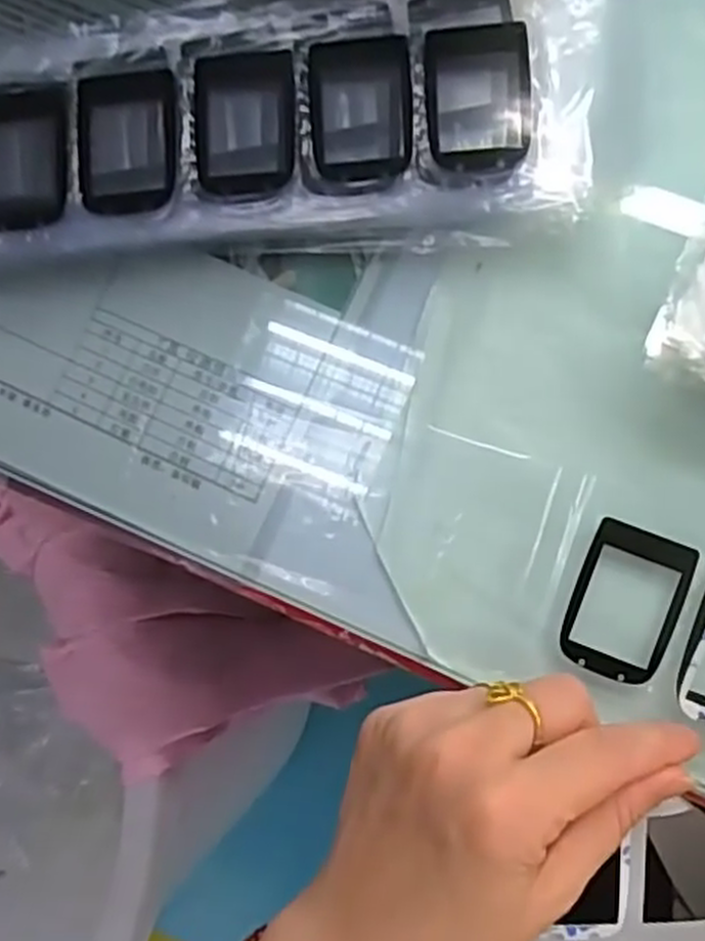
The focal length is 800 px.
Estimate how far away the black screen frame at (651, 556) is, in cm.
27.3
